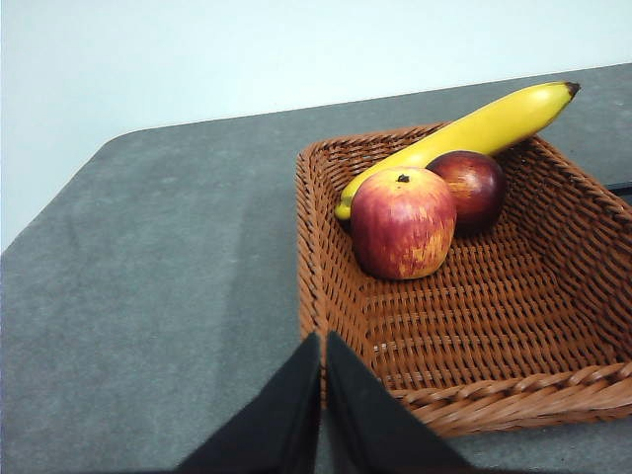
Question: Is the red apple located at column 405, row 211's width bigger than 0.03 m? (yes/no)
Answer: Yes

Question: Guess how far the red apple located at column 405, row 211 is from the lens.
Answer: 0.270 m

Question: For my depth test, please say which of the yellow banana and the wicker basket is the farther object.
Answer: The yellow banana

